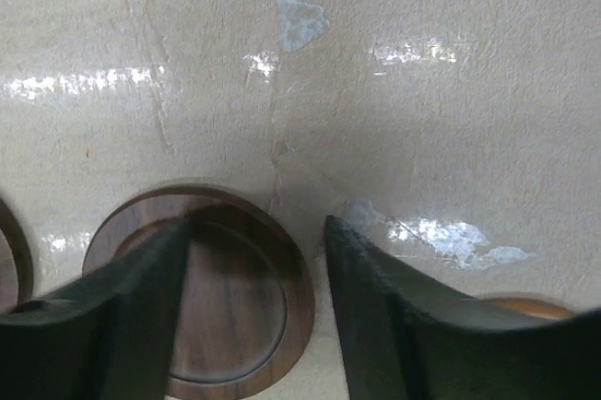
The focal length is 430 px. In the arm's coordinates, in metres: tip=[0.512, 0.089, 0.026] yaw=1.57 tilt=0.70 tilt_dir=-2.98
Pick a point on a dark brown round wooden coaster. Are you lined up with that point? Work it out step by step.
Dark brown round wooden coaster: at (247, 302)
Spot straight below the gripper: (256, 225)
Error right in the picture ≈ -0.003 m
Error up in the picture ≈ -0.030 m
Picture right, in the arm's axes = (cos(yaw), sin(yaw)) = (cos(1.57), sin(1.57)) = (0.001, 1.000)
Picture up, in the arm's axes = (-sin(yaw), cos(yaw)) = (-1.000, 0.001)
Move = error right × picture right + error up × picture up = -0.003 × (0.001, 1.000) + (-0.030) × (-1.000, 0.001) = (0.030, -0.003) m
Target = tip + move = (0.512, 0.089) + (0.030, -0.003) = (0.542, 0.086) m
Distance to move = √(0.030² + (-0.003)²) = 0.030 m
Lined up (within 0.02 m)? 0.030 ≥ 0.02, so no
